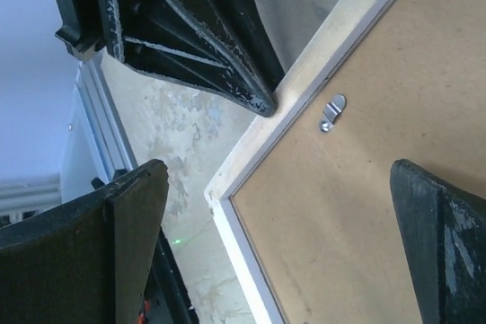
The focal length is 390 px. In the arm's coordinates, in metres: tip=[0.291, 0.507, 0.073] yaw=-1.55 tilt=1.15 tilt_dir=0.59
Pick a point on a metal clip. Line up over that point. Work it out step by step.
Metal clip: pixel (335, 107)
Where the gripper would land: (360, 158)
Gap right in the picture ~ -0.013 m
Gap up in the picture ~ 0.023 m
Picture right, in the arm's axes = (cos(yaw), sin(yaw)) = (cos(-1.55), sin(-1.55)) = (0.021, -1.000)
Picture up, in the arm's axes = (-sin(yaw), cos(yaw)) = (1.000, 0.021)
Move = gap right * picture right + gap up * picture up = -0.013 * (0.021, -1.000) + 0.023 * (1.000, 0.021) = (0.023, 0.013) m
Target = tip + move = (0.291, 0.507) + (0.023, 0.013) = (0.314, 0.520) m
Distance to move = sqrt(0.023**2 + 0.013**2) = 0.026 m
Lined up to begin with (within 0.02 m)? 0.026 >= 0.02, so no
